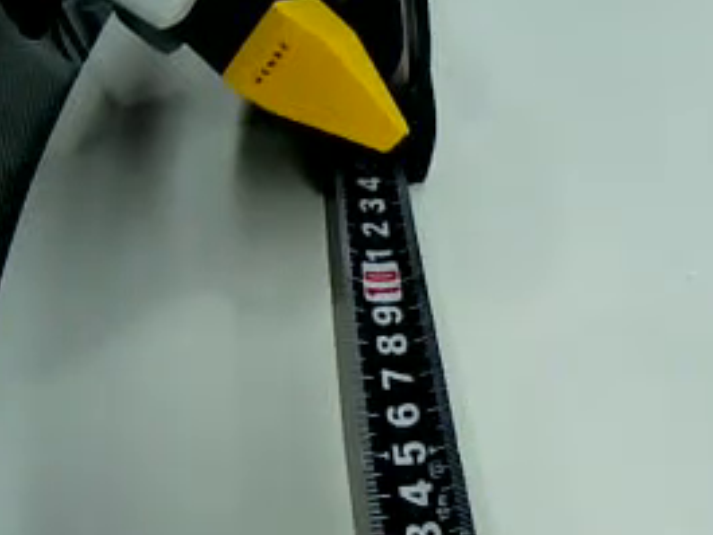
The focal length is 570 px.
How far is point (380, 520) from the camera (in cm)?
12.5
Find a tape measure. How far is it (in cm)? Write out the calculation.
Pixel: (402, 455)
Endpoints: (347, 428), (448, 409)
Apparent span = sqrt((448 - 347)^2 + (428 - 409)^2) = 103 px
Real span: about 2.4 cm
Depth = focal length * real span / apparent span = 570 * 2.4 / 103 = 13.3 cm
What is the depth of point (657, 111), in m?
0.21
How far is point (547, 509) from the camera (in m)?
0.14
